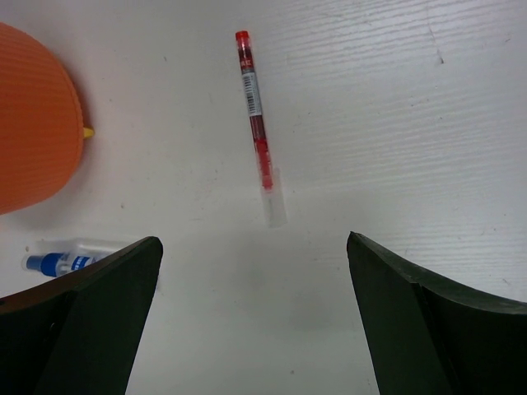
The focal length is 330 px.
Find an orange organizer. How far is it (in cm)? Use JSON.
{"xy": [41, 115], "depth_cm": 21.7}
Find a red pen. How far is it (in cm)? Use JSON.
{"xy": [272, 192], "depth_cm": 25.1}
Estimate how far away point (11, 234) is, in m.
0.324
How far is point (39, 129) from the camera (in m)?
0.217
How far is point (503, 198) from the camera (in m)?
0.215
